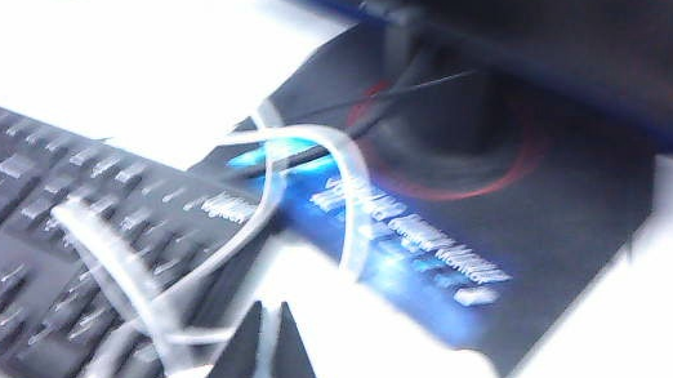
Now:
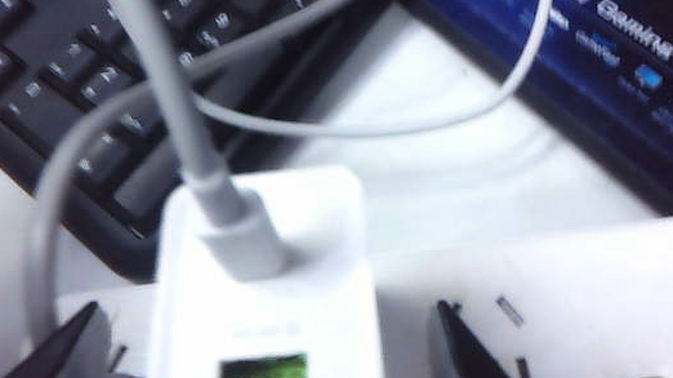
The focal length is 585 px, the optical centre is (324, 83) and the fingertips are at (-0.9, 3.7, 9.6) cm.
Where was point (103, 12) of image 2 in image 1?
[76, 278]
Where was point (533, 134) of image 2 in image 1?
[379, 305]
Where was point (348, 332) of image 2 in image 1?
out of view
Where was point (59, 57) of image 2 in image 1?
[49, 315]
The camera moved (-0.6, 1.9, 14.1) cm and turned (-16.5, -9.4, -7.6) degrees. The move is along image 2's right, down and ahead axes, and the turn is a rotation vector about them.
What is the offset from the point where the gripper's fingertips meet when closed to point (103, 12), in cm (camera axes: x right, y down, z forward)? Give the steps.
In image 1: (76, 278)
Lens distortion: small
With the camera's turn undone = (76, 278) rotated by (16.5, 9.4, 7.6) degrees = (181, 73)
Shift in x = 181 - 103 = 78 px
Pixels from centre = 181 - 324 = -143 px
Depth = (focal length * move right - pixels from centre * move ahead) / shift = (585 * (-0.6) - (-143) * 14.1) / 78 = (-351 - (-2016.3)) / 78 = 1665.3 / 78 = 21.3 cm
Right of the camera = (x - centre x) * depth / focal length = (103 - 324) * 21.3 / 585 = -8.0 cm
Down from the camera = (y - centre y) * depth / focal length = (12 - 83) * 21.3 / 585 = -2.6 cm
From the fingertips = (right, down, depth) - fingertips = (-8.0, -2.6, 21.3) - (-0.9, 3.7, 9.6) = (-7.1, -6.3, 11.7) cm
Between the fingers? no
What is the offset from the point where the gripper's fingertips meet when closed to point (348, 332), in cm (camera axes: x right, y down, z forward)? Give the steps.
In image 1: out of view, so can't triangulate
Depth ≈ 8.6 cm
Right of the camera = (x - centre x) * depth / focal length = (348 - 324) * 8.6 / 585 = 0.4 cm
Down from the camera = (y - centre y) * depth / focal length = (332 - 83) * 8.6 / 585 = 3.7 cm
From the fingertips = (right, down, depth) - fingertips = (0.4, 3.7, 8.6) - (-0.9, 3.7, 9.6) = (1.3, 0.0, -1.0) cm
Between the fingers? yes
